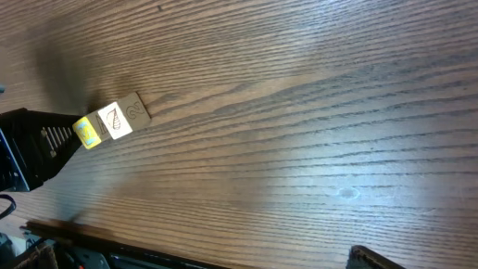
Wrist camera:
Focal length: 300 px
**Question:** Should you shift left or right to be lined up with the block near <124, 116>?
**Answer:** left

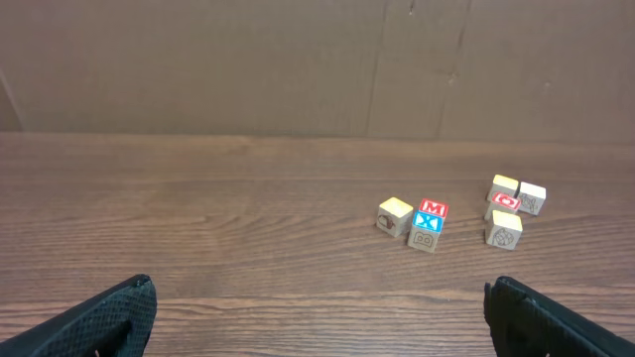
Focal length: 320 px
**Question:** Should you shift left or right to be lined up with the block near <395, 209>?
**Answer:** right

